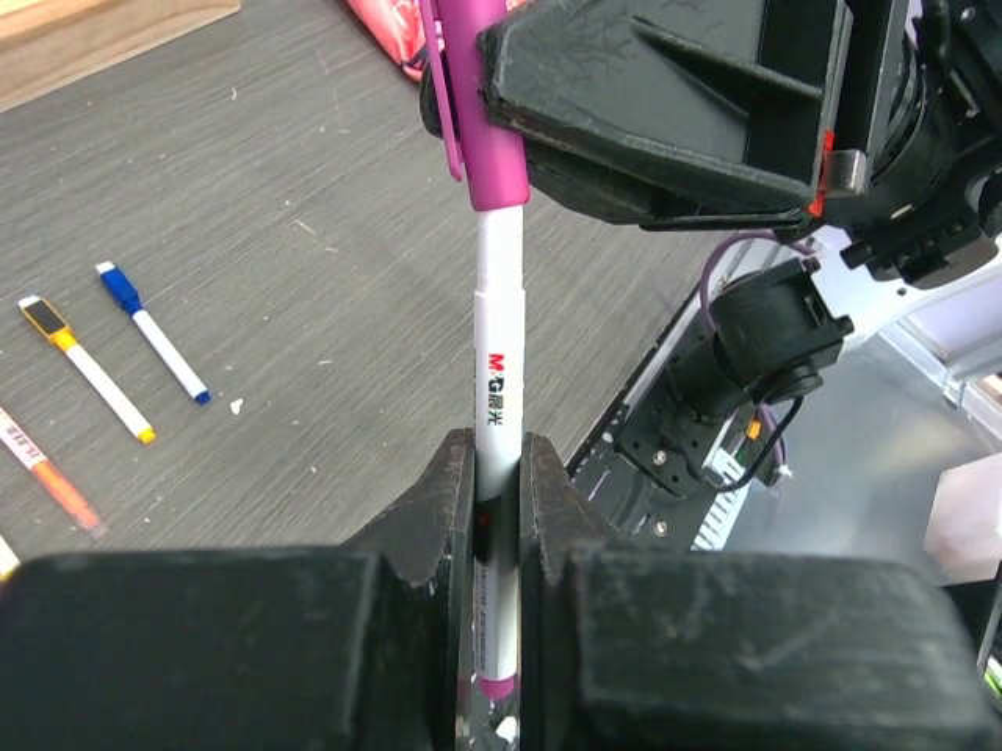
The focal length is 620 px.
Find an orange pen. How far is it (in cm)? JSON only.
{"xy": [22, 446], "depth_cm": 32.8}
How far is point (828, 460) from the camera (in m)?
0.557
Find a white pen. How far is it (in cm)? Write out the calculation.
Location: (119, 288)
Opposite edges: (100, 262), (208, 401)
Size in the image = sqrt((208 - 100)**2 + (401 - 262)**2) = 176 px
Real size ~ 11.2 cm
Depth = focal length * real size / size in the image = 620 * 11.2 / 176 = 39.5 cm
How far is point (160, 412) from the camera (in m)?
0.367
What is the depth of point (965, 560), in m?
0.515
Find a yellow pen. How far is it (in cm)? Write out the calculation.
Location: (36, 309)
Opposite edges: (25, 297), (153, 437)
Size in the image = sqrt((153 - 25)**2 + (437 - 297)**2) = 190 px
Real size ~ 11.3 cm
Depth = focal length * real size / size in the image = 620 * 11.3 / 190 = 36.9 cm
